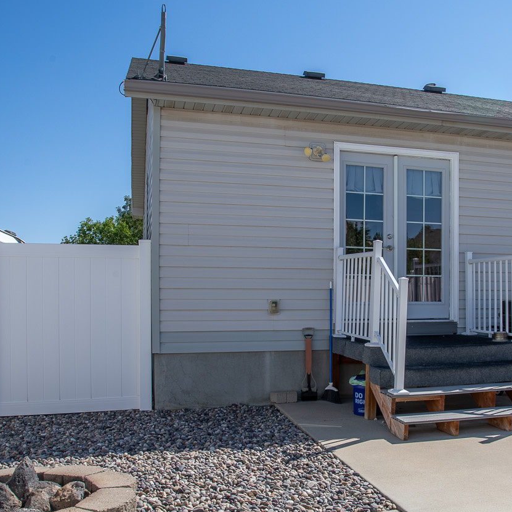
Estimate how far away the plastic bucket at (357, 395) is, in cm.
555.5
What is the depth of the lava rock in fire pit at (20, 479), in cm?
247.3
